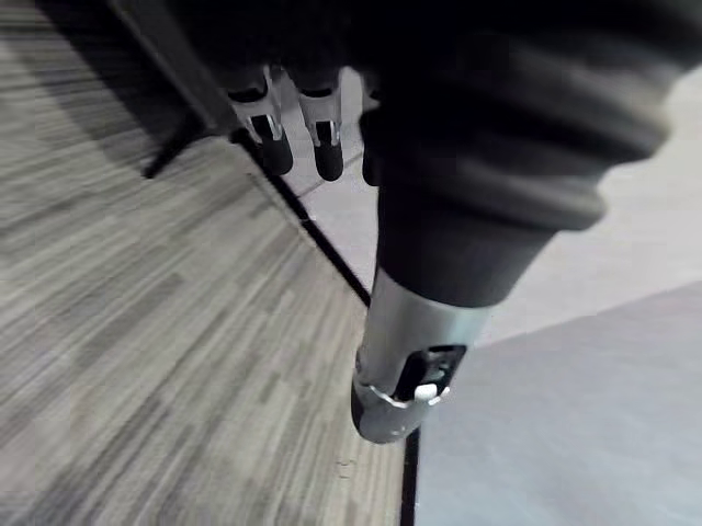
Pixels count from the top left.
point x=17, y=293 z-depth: 469 mm
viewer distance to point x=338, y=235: 1114 mm
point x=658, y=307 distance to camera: 981 mm
